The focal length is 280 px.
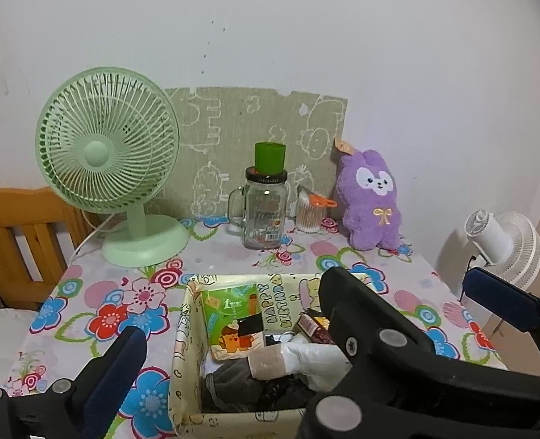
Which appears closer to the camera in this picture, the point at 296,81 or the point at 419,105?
the point at 296,81

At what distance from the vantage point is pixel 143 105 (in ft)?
0.96

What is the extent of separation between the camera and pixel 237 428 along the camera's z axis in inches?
5.25

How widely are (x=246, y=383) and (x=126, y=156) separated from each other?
11.56 inches

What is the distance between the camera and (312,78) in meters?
0.51

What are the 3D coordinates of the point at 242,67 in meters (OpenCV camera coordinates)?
(-0.050, -0.301, 0.481)

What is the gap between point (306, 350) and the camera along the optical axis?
21.2cm

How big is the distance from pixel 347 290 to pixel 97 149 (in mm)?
330

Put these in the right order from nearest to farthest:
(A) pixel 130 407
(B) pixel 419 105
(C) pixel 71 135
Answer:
(A) pixel 130 407 → (C) pixel 71 135 → (B) pixel 419 105

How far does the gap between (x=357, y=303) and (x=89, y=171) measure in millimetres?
351

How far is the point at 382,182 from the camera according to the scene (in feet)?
1.75

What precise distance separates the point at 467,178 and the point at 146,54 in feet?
2.90

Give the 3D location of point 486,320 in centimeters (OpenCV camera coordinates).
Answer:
(115.5, 48.1, 104.1)

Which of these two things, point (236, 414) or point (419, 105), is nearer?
point (236, 414)

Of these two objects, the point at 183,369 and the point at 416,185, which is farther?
the point at 416,185

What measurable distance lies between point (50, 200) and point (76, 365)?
41.9 centimetres

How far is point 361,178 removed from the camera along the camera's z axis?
531 mm

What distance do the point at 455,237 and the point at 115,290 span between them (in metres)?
0.95

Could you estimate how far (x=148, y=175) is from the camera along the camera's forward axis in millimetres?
342

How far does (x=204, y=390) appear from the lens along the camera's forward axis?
0.21m

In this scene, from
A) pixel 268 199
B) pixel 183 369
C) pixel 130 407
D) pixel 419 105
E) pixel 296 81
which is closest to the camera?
pixel 183 369

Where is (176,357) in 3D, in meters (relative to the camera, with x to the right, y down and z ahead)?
(-0.069, 0.101, 0.175)

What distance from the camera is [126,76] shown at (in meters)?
0.27
